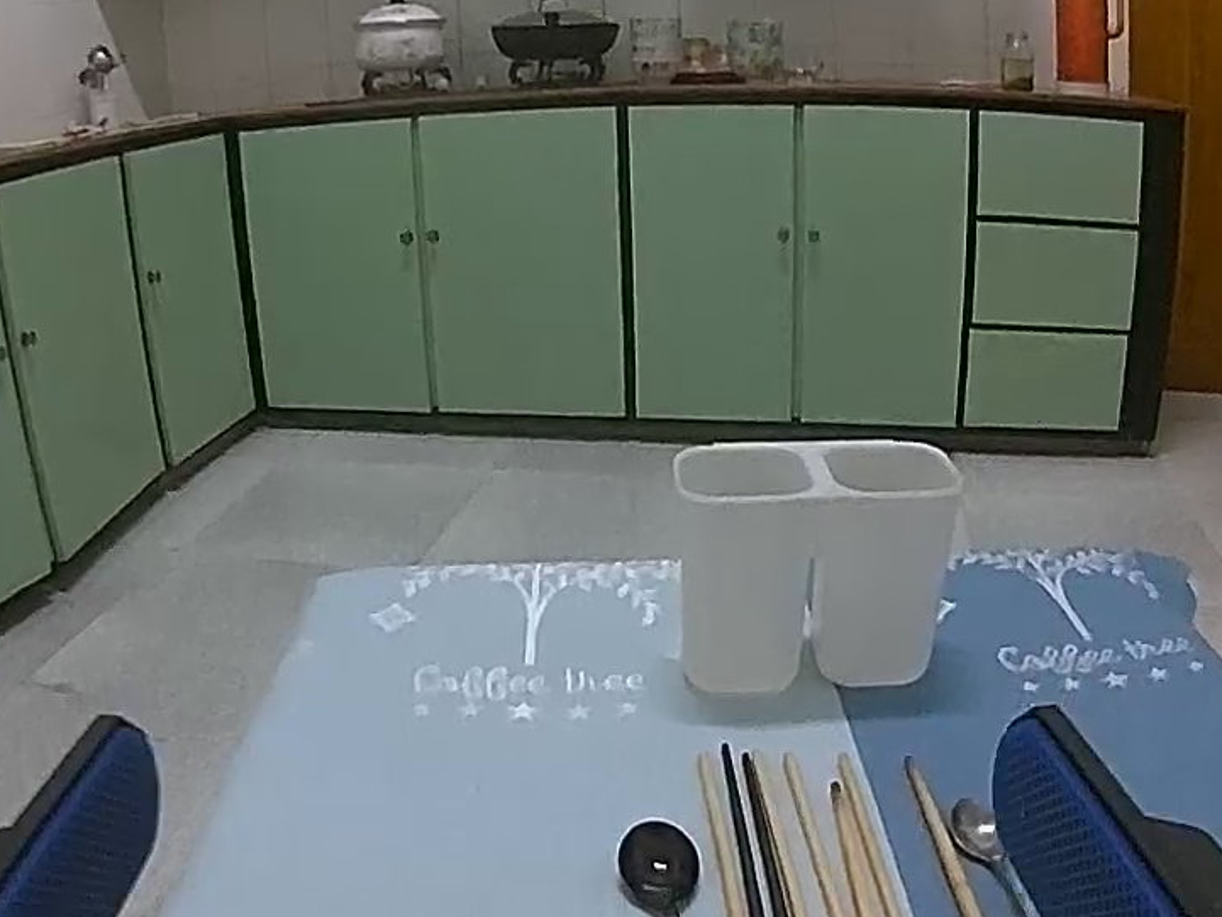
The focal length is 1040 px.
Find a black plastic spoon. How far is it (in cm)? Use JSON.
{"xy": [655, 861], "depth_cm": 42.3}
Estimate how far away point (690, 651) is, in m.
0.56
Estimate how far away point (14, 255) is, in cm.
160.5
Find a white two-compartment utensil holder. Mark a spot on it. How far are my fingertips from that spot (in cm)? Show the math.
Where the fingertips would meet: pixel (572, 689), depth ≈ 13.1 cm
White two-compartment utensil holder: pixel (861, 517), depth ≈ 52.0 cm
Ahead = object depth − fingertip depth = 52.0 − 13.1 = 38.9 cm
Right of the fingertips ≈ 14.8 cm
Down from the fingertips ≈ 1.6 cm
Distance = √(ahead² + right² + down²) = √(38.9² + 14.8² + 1.6²) = 41.7 cm
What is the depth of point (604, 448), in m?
2.34
